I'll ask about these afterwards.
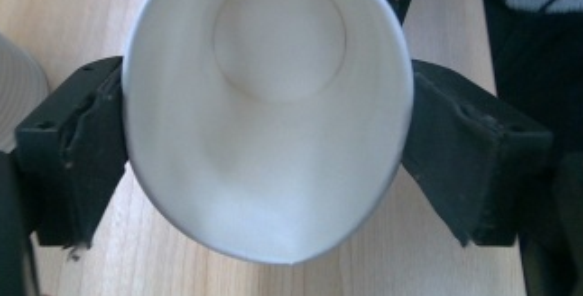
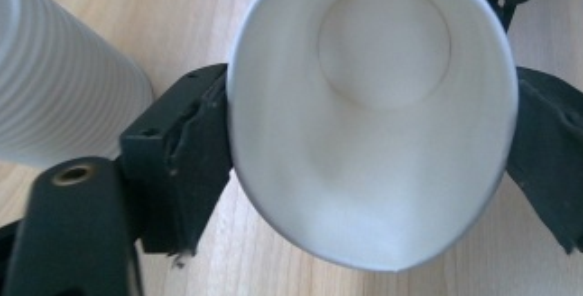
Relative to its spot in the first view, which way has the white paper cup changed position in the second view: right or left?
Right
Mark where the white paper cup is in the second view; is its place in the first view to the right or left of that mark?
Left
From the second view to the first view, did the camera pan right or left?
Right
